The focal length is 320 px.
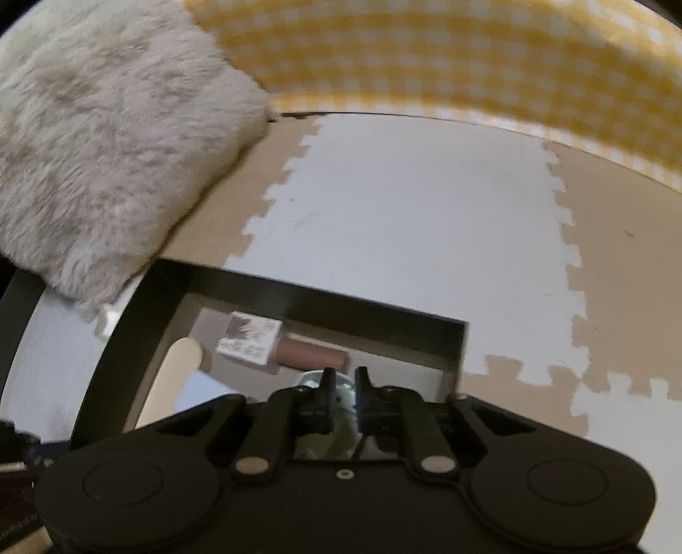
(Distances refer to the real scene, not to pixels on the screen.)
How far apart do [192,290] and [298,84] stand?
31.4cm

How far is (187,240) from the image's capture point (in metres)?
0.287

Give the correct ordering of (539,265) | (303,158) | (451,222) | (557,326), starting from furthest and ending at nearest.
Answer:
(303,158) > (451,222) > (539,265) > (557,326)

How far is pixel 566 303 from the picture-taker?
0.198 meters

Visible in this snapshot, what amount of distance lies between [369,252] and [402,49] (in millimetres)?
237

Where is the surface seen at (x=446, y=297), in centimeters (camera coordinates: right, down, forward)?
(6.9, 0.1, 21.7)

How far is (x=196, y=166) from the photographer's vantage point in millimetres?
274

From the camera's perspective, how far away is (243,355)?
0.626ft

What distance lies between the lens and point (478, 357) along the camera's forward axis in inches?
7.52

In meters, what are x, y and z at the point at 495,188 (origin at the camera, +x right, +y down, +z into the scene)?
(0.139, -0.100, 0.264)

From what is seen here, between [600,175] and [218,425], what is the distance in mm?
412

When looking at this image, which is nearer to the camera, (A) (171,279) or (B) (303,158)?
(A) (171,279)

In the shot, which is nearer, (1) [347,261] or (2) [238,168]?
(1) [347,261]

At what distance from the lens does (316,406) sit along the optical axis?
0.303 ft

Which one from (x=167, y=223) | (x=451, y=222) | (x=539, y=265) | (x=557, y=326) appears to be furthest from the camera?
(x=167, y=223)

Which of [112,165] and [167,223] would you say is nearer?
[112,165]

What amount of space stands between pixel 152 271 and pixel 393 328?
0.159 metres

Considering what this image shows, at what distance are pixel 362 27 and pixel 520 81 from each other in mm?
179

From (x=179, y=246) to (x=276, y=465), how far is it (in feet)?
0.947

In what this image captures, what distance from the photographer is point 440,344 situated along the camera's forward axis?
6.17 inches

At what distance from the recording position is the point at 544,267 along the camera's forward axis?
21.6 cm

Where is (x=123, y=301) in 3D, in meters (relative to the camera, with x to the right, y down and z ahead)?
(-0.224, 0.006, 0.260)

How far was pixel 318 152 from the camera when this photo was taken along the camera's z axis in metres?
0.328
